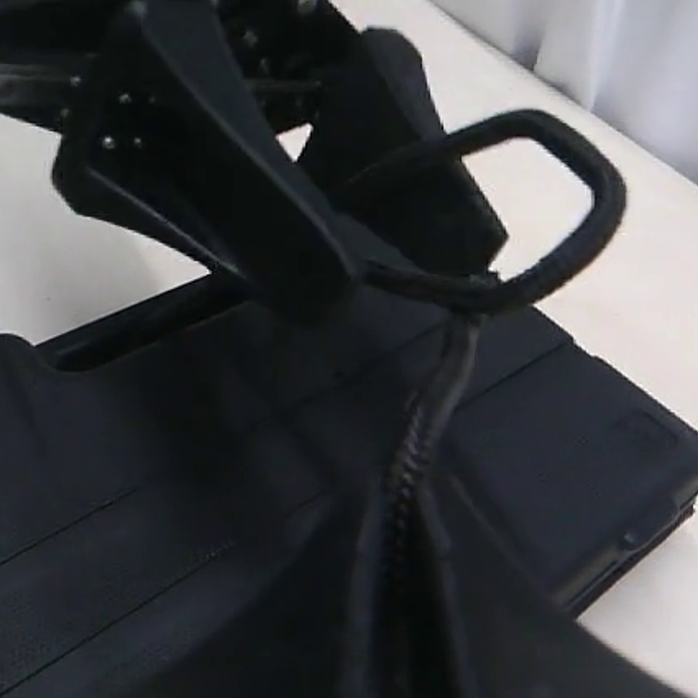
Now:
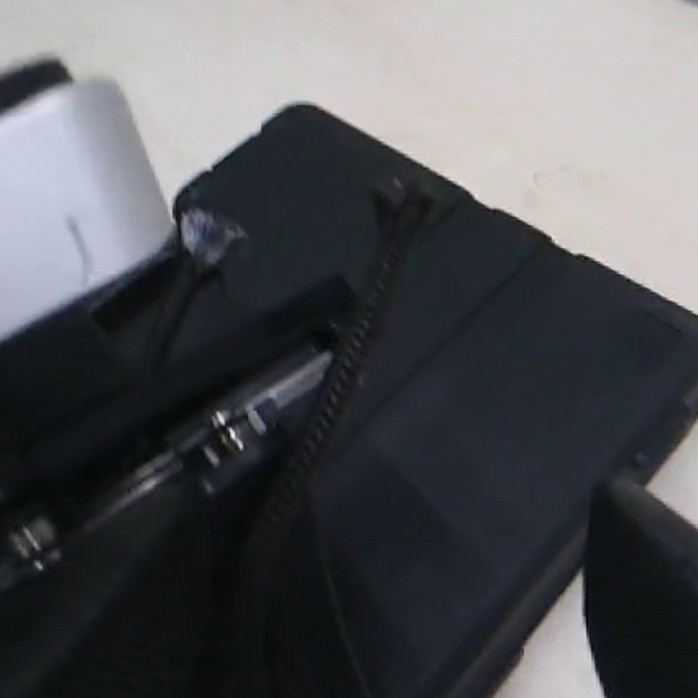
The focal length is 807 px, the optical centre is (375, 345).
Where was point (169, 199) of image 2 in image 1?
hidden
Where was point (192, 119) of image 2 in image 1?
hidden
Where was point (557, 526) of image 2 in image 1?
[545, 575]
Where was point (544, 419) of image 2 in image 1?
[546, 482]
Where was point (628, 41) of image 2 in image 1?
[651, 213]
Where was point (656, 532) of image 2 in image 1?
on the gripper
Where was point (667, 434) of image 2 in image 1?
[653, 522]
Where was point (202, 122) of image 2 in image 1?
hidden
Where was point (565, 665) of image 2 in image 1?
out of view
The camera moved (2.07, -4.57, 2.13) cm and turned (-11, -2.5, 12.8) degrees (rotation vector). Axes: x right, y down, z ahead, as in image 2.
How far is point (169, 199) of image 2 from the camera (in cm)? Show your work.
In image 1: hidden, so can't triangulate
Depth by eye ≈ 40.8 cm
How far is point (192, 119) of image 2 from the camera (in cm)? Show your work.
In image 1: hidden, so can't triangulate
Depth by eye ≈ 44.0 cm
